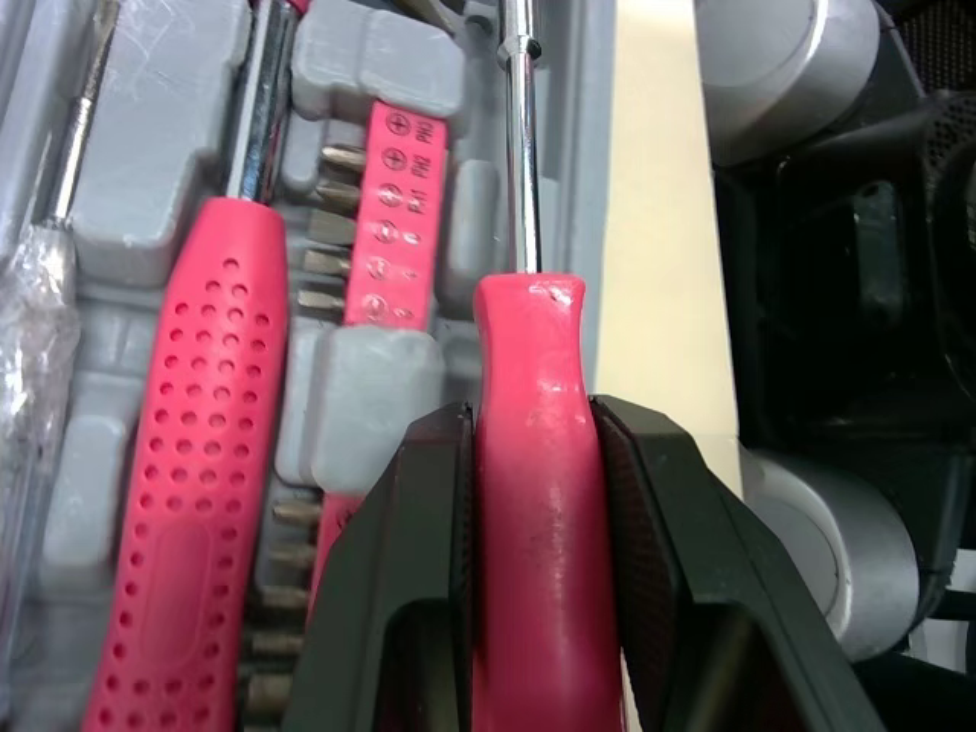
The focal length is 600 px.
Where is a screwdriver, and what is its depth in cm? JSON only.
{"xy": [168, 670], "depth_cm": 9.2}
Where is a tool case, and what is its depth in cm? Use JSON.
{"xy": [157, 153], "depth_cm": 10.3}
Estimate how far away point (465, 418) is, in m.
0.09
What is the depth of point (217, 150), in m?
0.11
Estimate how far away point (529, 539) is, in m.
0.08
